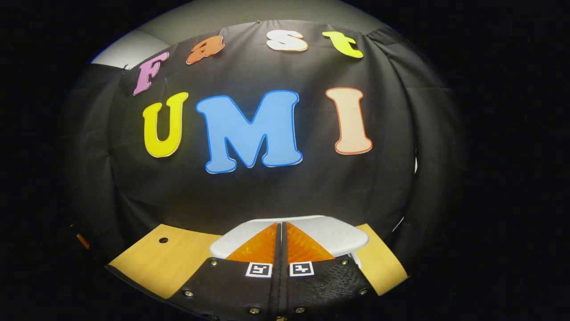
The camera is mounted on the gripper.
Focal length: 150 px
Input: Estimate depth: pixel [238, 65]. [cm] Number only.
Output: 39.2
Input: So how far away from us is pixel [192, 209] in this picture? [cm] Number only.
Output: 48.8
Input: What's the range from the camera to pixel [299, 161]? [cm] Number only.
Output: 47.1
Input: How far is pixel [357, 119] from me, looking through this camera? [cm] Number only.
Output: 45.3
Input: What is the direct line distance between pixel [299, 161] and pixel [255, 194]? [cm] Number only.
Output: 20.1
Input: the camera and pixel [255, 194] less than 86 cm apart?
Output: Yes.
Input: What's the depth of pixel [205, 100] in this frame? [cm] Number only.
Output: 40.3
Input: Would pixel [220, 195] be more than 70 cm from the camera in this shot?
Output: No.
